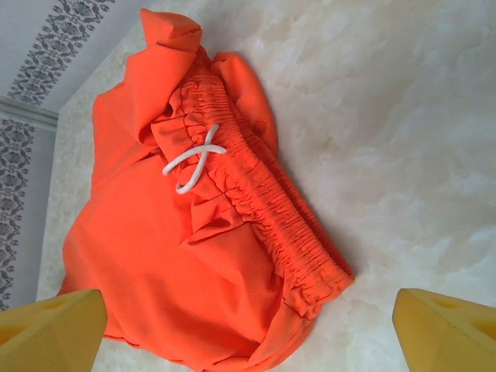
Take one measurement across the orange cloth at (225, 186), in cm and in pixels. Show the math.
Physical span: about 26.7 cm
Edge pixels: (162, 356), (262, 89)
Span in pixels = sqrt((262 - 162)^2 + (356 - 89)^2) = 285 px
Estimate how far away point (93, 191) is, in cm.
47.7
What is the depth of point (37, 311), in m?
0.075
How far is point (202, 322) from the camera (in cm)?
26.6
